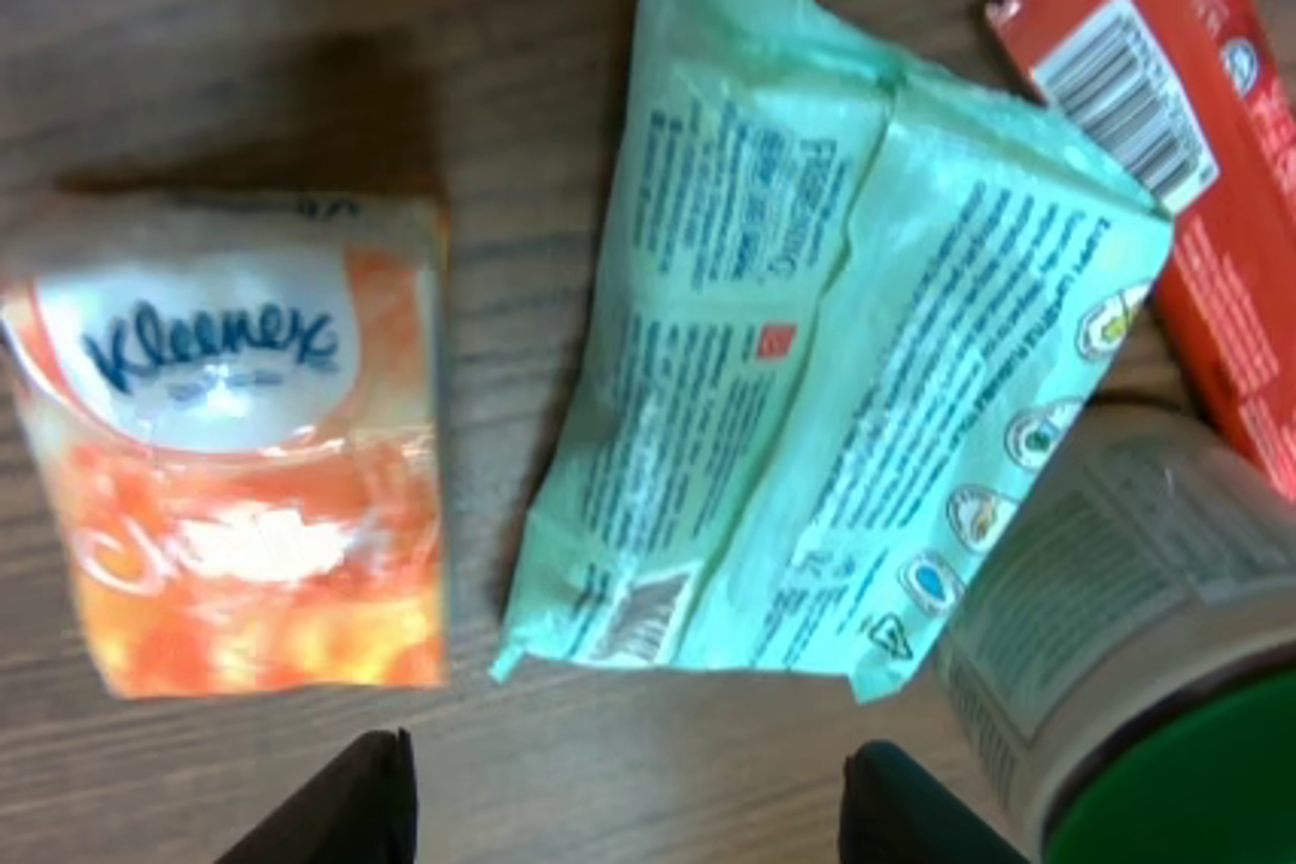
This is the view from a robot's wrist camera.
### If the teal packet near (883, 244) and the small packet near (214, 320) exchange spots in this image, where does the teal packet near (883, 244) sit relative to the small packet near (214, 320), left or right?
left

### In a horizontally mirrored copy of this shot, the teal packet near (883, 244) sits on which side of the small packet near (214, 320), left or right?
left

